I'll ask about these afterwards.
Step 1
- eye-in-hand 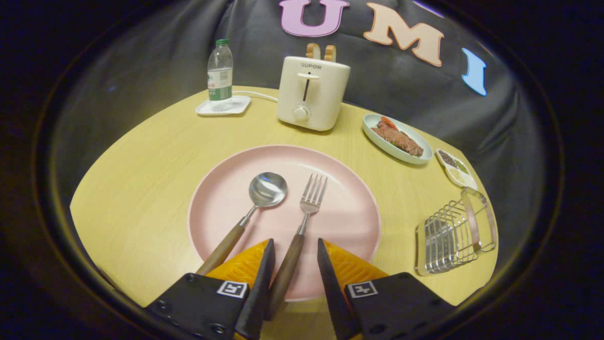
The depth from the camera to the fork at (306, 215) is 18.7 cm.
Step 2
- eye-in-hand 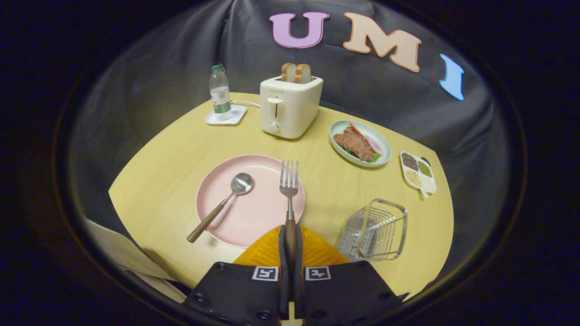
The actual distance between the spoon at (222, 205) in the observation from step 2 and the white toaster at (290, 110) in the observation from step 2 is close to 27.8 cm.
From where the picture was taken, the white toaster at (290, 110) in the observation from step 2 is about 32.8 cm away.
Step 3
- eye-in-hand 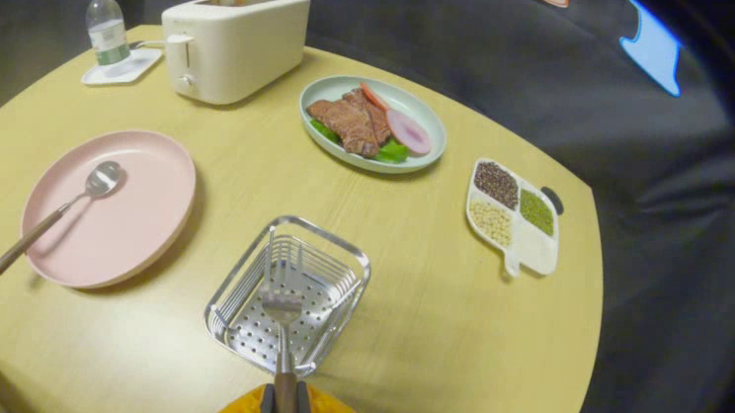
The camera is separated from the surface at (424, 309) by 31.7 cm.
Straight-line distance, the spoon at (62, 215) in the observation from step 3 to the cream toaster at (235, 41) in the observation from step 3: 30.4 cm.
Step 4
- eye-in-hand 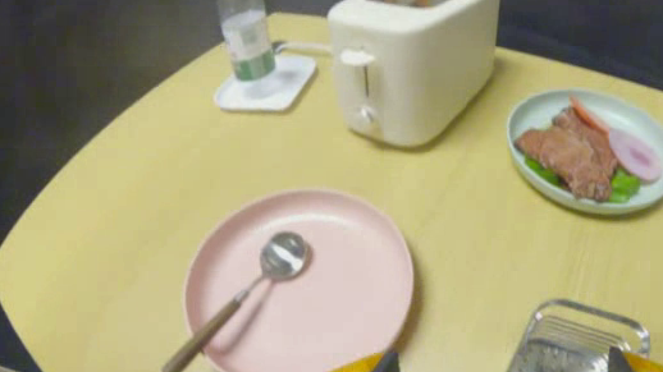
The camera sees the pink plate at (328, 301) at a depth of 35.7 cm.
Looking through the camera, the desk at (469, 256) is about 36.1 cm away.
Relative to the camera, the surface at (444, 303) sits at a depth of 33.5 cm.
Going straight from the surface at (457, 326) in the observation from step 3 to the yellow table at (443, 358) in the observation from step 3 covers 4.3 cm.
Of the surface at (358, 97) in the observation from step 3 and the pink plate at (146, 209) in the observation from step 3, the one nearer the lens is the pink plate at (146, 209) in the observation from step 3.
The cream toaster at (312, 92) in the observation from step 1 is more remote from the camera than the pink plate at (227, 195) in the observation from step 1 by 8.6 cm.
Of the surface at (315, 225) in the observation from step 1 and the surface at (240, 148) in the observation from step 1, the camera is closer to the surface at (315, 225) in the observation from step 1.
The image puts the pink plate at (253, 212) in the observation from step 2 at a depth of 26.4 cm.
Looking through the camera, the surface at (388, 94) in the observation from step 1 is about 55.8 cm away.
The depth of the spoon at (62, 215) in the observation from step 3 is 23.0 cm.
